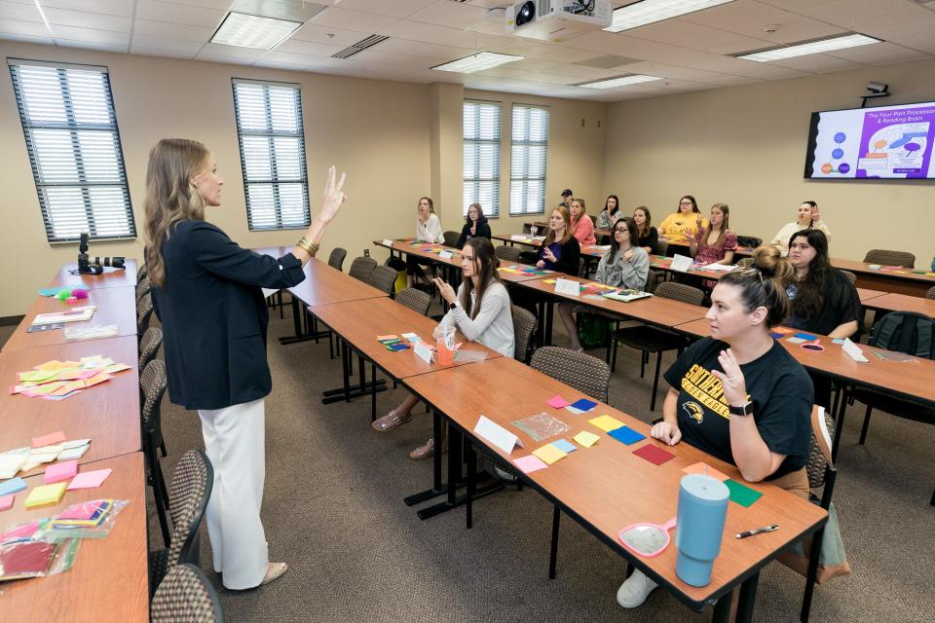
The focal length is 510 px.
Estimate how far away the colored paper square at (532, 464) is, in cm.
173.0
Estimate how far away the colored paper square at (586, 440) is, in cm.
188.7
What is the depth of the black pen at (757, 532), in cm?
137.2
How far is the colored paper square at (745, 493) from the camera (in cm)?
155.3
